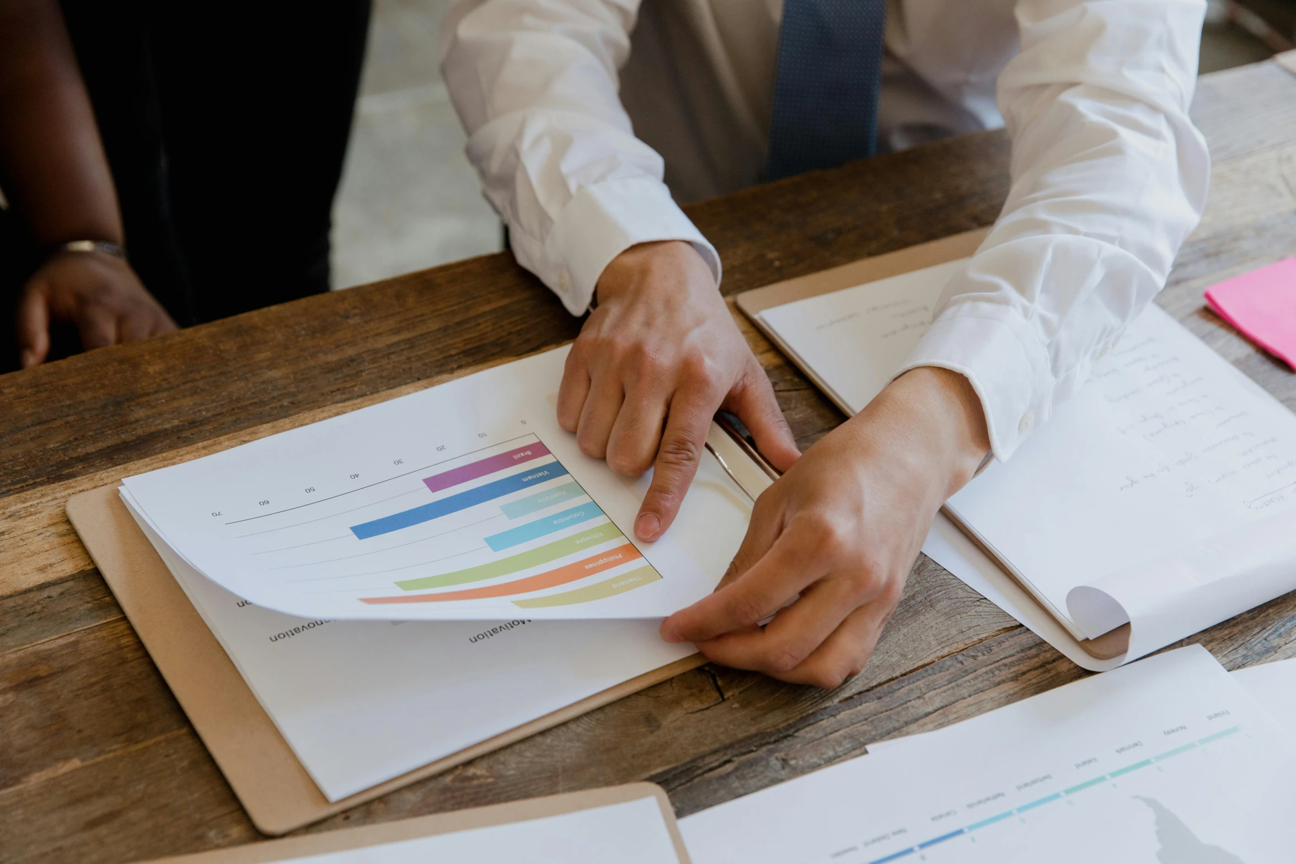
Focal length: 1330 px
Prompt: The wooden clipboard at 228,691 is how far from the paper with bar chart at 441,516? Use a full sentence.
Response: The paper with bar chart at 441,516 and the wooden clipboard at 228,691 sit about 5.6 inches from each other.

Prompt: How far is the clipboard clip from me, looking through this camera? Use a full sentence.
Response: The clipboard clip has a depth from the camera of 30.8 inches.

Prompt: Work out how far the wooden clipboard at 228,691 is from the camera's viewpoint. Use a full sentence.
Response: The camera is separated from the wooden clipboard at 228,691 by 25.1 inches.

